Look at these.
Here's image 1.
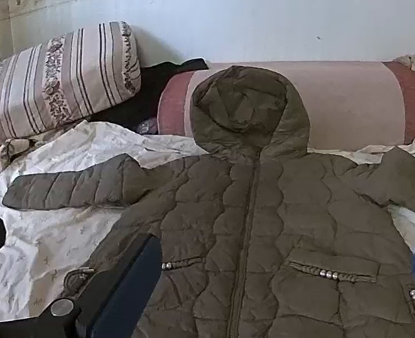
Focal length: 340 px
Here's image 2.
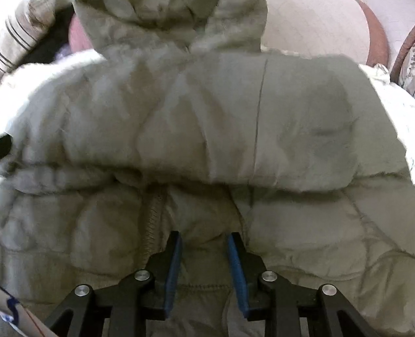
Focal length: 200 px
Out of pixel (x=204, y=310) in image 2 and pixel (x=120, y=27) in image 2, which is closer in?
The closer one is pixel (x=204, y=310) in image 2.

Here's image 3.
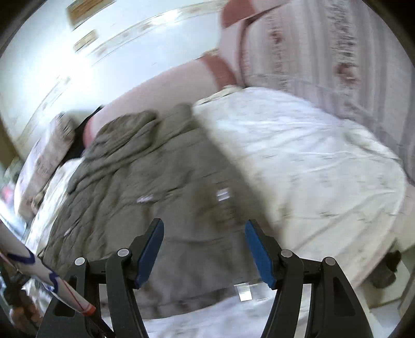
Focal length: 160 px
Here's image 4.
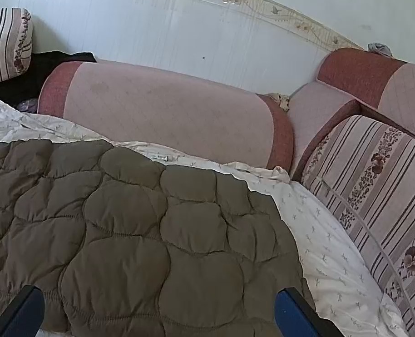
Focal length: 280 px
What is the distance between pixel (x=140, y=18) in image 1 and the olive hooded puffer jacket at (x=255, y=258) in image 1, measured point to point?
I get 100.0 cm.

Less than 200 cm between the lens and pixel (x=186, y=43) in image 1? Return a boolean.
True

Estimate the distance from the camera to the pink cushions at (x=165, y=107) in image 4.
78.8 cm or so.

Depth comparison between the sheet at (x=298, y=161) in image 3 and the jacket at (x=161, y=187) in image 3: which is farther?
Probably the jacket.

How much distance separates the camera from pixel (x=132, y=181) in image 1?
About 78.5 cm from the camera.

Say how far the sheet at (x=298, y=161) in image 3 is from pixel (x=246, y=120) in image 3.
It's about 20.4 cm.

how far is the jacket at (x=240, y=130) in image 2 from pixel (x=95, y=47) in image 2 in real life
approx 30.6 cm

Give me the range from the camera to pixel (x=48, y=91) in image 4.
It's about 72.5 cm away.

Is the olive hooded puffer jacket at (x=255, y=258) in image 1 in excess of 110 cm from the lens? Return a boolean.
False

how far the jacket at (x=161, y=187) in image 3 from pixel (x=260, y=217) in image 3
It comes to 15.1 cm.

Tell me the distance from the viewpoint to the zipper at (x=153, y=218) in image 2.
It's 12.5 cm away.

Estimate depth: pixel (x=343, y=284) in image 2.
That's 10.3 cm.

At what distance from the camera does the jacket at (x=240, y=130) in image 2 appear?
Looks like 12.3 cm.

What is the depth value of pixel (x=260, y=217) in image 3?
Close to 16.6 cm.

